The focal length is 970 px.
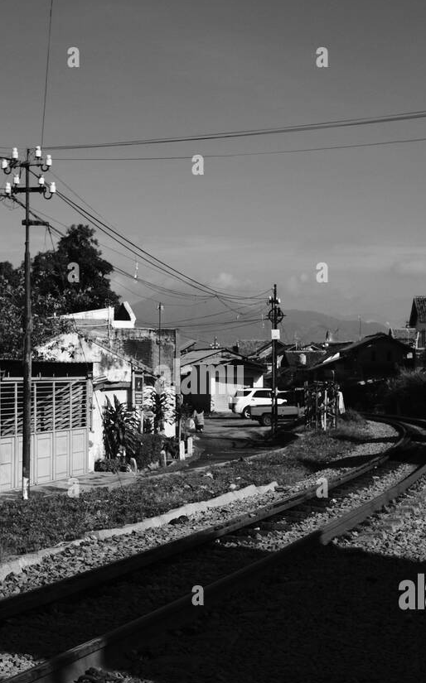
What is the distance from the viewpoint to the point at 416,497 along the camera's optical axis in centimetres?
2154

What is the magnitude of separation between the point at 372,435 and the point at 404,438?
3585 millimetres

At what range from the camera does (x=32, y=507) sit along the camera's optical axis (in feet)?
65.9

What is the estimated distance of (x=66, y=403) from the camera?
28.3m

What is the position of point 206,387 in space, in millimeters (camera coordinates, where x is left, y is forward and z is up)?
(470, 73331, -3528)

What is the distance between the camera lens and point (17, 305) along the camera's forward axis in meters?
39.4

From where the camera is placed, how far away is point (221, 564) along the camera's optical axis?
13912 millimetres

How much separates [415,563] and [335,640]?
14.6 ft

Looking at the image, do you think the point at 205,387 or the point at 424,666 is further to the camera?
the point at 205,387

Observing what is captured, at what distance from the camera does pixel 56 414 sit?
91.4 feet

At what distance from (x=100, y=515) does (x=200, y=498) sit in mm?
3540

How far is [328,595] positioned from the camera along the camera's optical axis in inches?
459

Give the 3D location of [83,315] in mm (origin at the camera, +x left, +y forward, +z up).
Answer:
(6485, 48645, 1307)

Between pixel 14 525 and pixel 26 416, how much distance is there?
593 cm

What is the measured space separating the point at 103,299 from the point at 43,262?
6146 mm

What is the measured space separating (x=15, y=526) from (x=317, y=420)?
31175 mm

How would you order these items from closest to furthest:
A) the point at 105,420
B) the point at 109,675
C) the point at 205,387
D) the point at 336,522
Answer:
1. the point at 109,675
2. the point at 336,522
3. the point at 105,420
4. the point at 205,387

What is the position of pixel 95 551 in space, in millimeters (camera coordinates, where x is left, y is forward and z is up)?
(1812, 14761, -3251)

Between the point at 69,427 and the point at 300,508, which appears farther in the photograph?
the point at 69,427

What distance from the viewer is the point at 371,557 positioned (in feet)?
46.6

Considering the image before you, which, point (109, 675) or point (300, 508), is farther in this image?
point (300, 508)

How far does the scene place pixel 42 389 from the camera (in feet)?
88.7

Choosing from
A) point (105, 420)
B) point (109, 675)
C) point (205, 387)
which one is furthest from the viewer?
point (205, 387)
